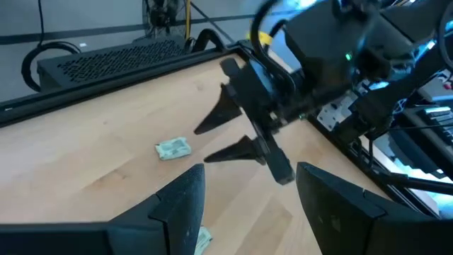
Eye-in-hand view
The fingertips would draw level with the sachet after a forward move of 230 millimetres.
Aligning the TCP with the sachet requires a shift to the left.
